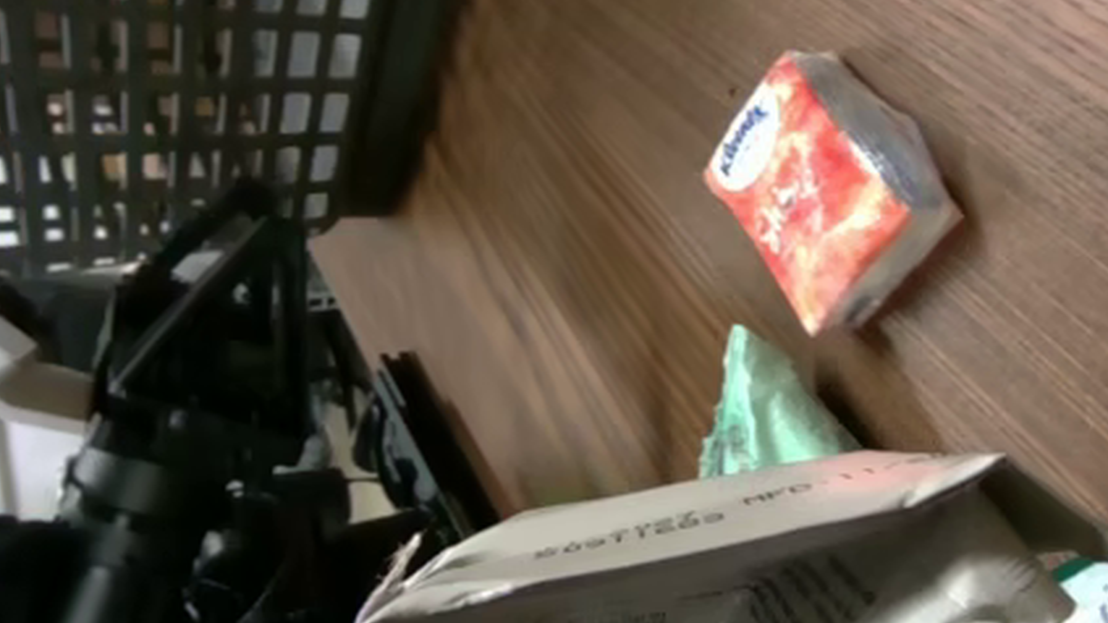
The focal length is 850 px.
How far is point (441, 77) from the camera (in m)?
0.484
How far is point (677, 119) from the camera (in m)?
0.335
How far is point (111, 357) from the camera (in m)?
0.295
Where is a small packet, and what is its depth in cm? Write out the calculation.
Pixel: (823, 179)
Edges: (762, 83), (898, 281)
Apparent span = √((898 - 762)² + (281 - 83)²) = 240 px
Actual span ≈ 7.4 cm
Depth = focal length · actual span / apparent span = 850 · 7.4 / 240 = 26.2 cm
